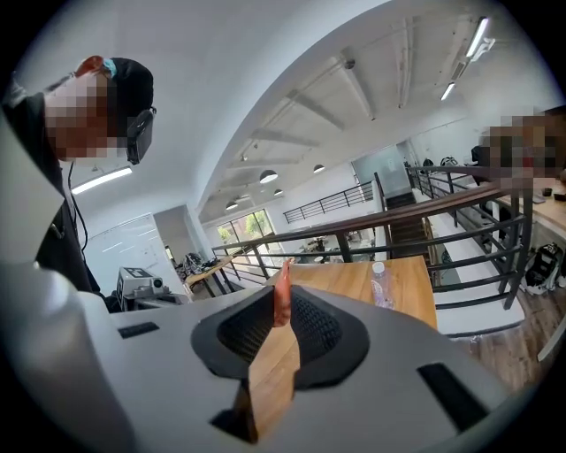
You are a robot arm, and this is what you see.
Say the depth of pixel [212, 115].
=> 138 centimeters
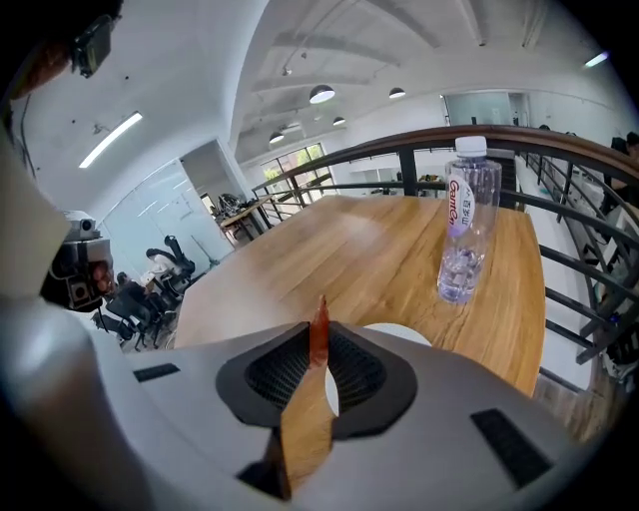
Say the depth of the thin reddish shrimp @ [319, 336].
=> 10 centimeters
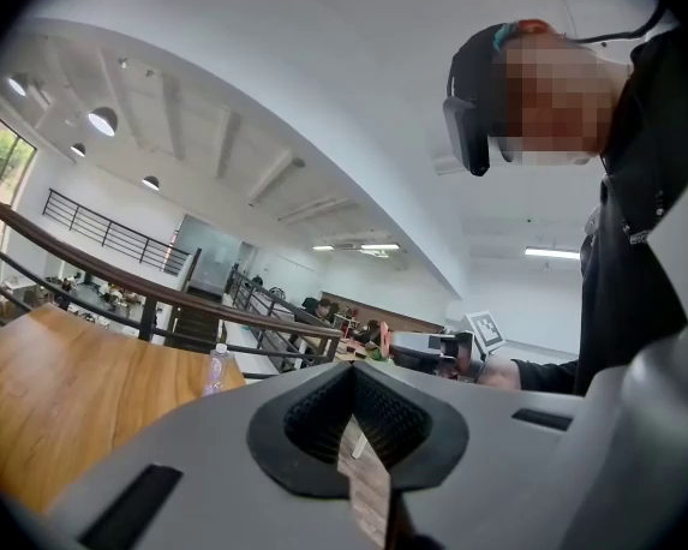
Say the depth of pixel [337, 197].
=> 383 centimeters
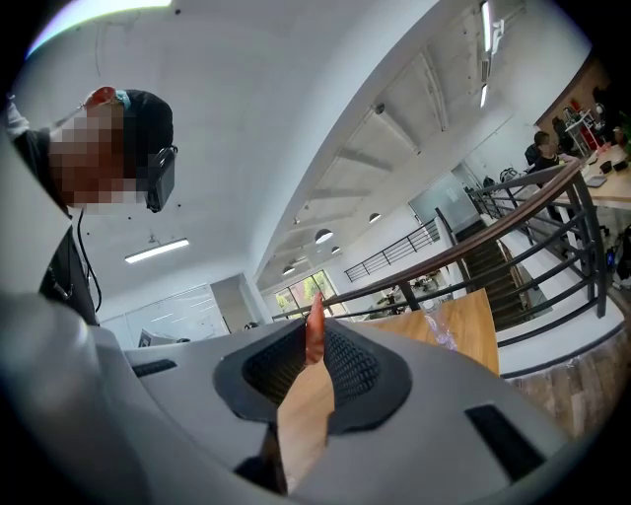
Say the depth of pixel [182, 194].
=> 204 centimeters
